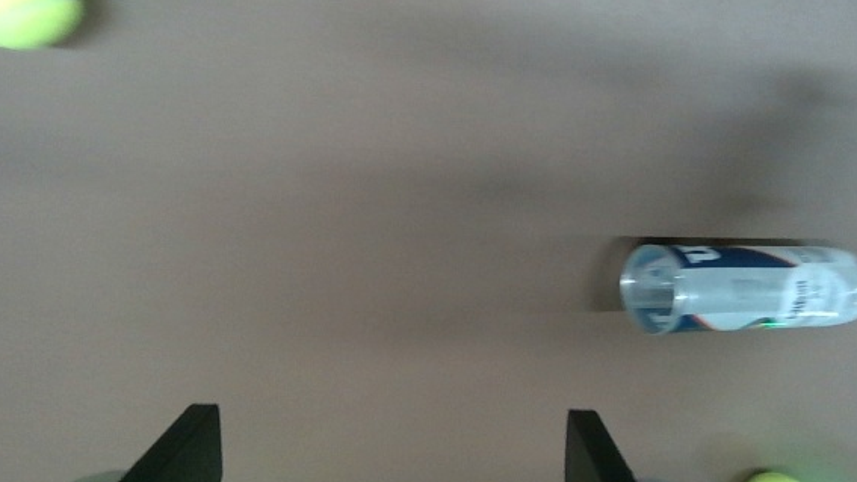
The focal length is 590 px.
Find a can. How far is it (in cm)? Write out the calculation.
Position in the image: (679, 289)
Opposite edges: (747, 247), (747, 328)
Size in pixels = 328 - 247 = 81 px
Physical size ≈ 7.0 cm
Distance = focal length · physical size / size in pixels = 590 · 7.0 / 81 = 51.0 cm
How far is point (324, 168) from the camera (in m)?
0.429
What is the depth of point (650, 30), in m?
0.445
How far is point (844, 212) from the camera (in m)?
0.568
